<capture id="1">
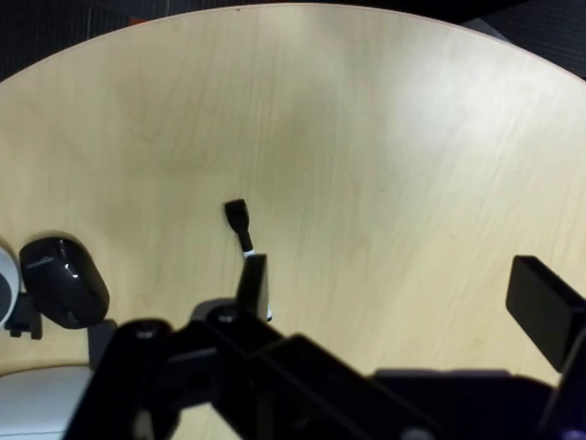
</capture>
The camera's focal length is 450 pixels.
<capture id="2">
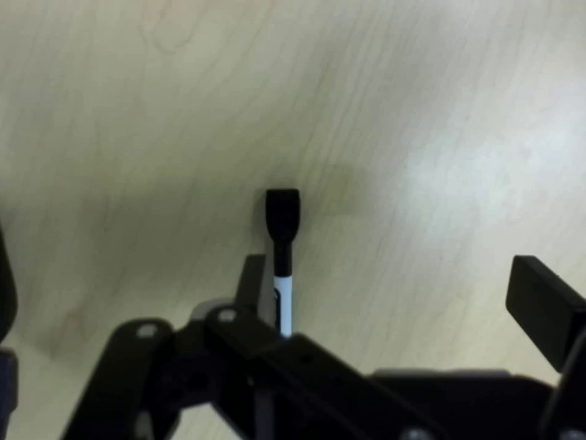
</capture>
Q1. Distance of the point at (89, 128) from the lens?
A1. 23.2 cm

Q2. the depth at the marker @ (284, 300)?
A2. 24.9 cm

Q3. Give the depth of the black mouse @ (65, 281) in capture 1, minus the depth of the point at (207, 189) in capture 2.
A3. 15.8 cm

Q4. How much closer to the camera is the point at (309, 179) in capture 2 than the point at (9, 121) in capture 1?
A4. 14.5 cm

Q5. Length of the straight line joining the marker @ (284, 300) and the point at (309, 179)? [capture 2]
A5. 6.9 cm

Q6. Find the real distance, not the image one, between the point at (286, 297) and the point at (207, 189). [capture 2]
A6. 7.4 cm

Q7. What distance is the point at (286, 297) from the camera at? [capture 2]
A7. 24.9 cm

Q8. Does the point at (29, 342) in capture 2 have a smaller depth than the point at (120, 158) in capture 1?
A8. Yes

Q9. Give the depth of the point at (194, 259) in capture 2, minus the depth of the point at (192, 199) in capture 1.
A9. -15.8 cm

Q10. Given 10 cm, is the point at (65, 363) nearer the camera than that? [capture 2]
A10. No

